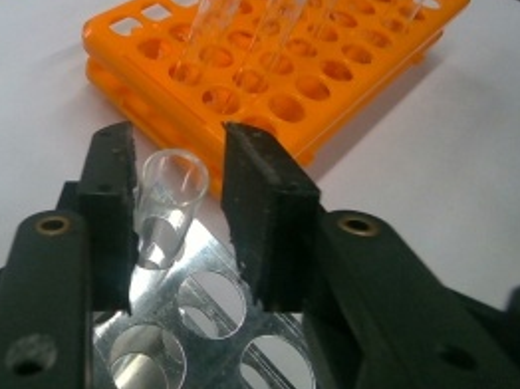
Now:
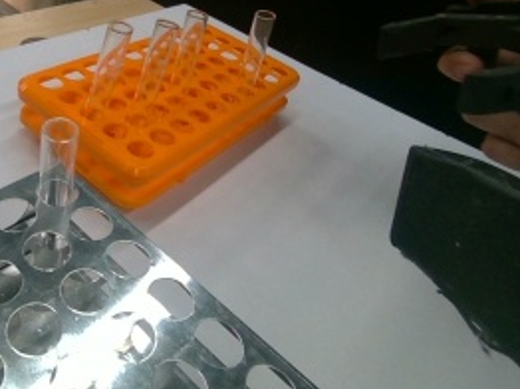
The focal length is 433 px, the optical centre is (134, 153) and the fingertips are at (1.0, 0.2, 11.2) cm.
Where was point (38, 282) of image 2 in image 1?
out of view
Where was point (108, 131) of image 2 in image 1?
[207, 101]
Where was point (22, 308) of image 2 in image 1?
out of view
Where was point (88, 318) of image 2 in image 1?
out of view
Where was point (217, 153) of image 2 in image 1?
[350, 117]
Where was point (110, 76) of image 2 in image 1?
[211, 15]
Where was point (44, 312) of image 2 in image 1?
out of view
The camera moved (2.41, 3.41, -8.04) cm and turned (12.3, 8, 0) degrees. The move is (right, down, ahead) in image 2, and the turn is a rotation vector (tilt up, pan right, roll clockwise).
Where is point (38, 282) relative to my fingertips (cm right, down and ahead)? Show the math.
In image 1: out of view, so can't triangulate
Estimated depth ≈ 16.1 cm
Right of the camera = (x − centre x) × depth / focal length = (38 − 134) × 16.1 / 433 = -3.6 cm
Down from the camera = (y − centre y) × depth / focal length = (282 − 153) × 16.1 / 433 = 4.8 cm
Offset = (right, down, depth) − fingertips = (-3.6, 4.8, 16.1) − (1.0, 0.2, 11.2) = (-4.6, 4.6, 4.9) cm
Between the fingers? no
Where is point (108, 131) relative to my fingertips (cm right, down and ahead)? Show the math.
In image 1: (207, 101)
Lens distortion: small
Corrected for the turn = (207, 101) rotated by (-12.3, -8, 0) degrees = (146, 195)
Disparity in y = 195 − 131 = 64 px
Pixels from centre = 195 − 153 = 42 px
Depth = (focal length × move down − pixels from centre × move ahead) / disparity = (433 × 3.41 − 42 × (-8.04)) / 64 = (1476.53 − (-337.68)) / 64 = 1814.21 / 64 = 28.3 cm
Right of the camera = (x − centre x) × depth / focal length = (108 − 134) × 28.3 / 433 = -1.7 cm
Down from the camera = (y − centre y) × depth / focal length = (131 − 153) × 28.3 / 433 = -1.4 cm
Offset = (right, down, depth) − fingertips = (-1.7, -1.4, 28.3) − (1.0, 0.2, 11.2) = (-2.7, -1.6, 17.1) cm
Between the fingers? no
